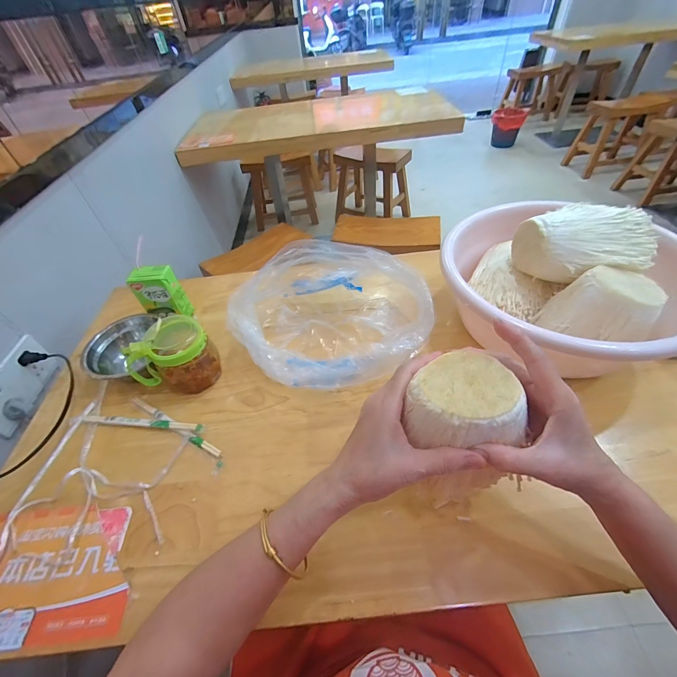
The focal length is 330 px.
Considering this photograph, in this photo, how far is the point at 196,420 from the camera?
46.8cm

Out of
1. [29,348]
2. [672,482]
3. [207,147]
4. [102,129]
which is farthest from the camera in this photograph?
[207,147]

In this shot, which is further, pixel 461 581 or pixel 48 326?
pixel 48 326

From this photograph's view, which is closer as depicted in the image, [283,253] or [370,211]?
[283,253]

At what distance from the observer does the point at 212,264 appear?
4.419ft

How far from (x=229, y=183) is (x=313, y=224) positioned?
590mm

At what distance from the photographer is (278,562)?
265mm

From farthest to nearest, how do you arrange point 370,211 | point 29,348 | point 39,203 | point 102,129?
point 370,211, point 102,129, point 39,203, point 29,348

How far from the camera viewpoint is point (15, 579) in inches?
13.95

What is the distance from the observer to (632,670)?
2.409 feet

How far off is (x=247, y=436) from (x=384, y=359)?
8.50 inches

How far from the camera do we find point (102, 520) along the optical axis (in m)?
0.390

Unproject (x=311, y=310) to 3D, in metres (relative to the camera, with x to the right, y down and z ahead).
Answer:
(-0.051, -0.053, 0.609)

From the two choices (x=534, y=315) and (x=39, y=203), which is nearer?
(x=534, y=315)

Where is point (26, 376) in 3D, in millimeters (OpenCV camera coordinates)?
(-574, 70, 604)

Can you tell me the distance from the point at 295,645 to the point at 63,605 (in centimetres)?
29.4

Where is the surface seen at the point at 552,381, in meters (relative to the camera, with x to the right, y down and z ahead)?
(0.171, 0.035, 0.263)

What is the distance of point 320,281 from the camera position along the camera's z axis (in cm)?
56.7

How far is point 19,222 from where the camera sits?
0.635 m

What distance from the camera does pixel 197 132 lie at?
1539 mm

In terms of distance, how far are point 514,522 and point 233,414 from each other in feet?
1.238

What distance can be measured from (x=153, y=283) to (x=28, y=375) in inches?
12.30

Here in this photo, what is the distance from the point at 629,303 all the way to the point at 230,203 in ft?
6.793
